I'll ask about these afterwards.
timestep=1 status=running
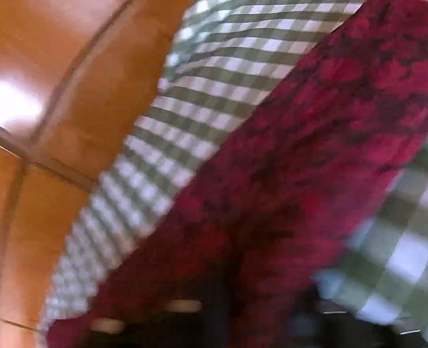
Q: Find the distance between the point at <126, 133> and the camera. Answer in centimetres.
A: 43.6
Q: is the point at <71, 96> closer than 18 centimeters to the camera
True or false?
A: False.
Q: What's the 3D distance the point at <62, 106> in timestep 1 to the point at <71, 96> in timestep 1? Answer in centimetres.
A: 2.4
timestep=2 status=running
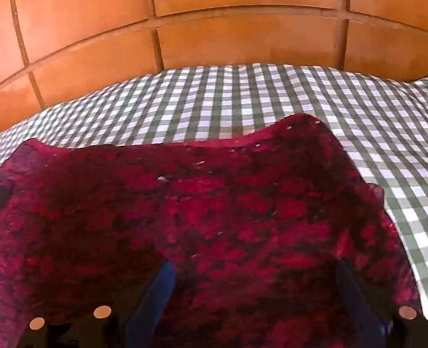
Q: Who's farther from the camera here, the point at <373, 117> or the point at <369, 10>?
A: point at <369, 10>
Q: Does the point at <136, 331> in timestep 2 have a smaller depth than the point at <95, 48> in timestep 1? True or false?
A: True.
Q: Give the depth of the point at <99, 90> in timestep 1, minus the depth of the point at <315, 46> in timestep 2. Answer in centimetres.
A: -9.7
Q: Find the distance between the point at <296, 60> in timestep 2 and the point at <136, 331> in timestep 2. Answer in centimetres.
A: 58.2
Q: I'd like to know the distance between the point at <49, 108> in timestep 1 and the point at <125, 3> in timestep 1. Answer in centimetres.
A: 21.6
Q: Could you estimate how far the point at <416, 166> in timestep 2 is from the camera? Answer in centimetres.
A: 23.3
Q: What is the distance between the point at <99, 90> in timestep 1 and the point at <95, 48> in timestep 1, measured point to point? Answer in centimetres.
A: 7.4
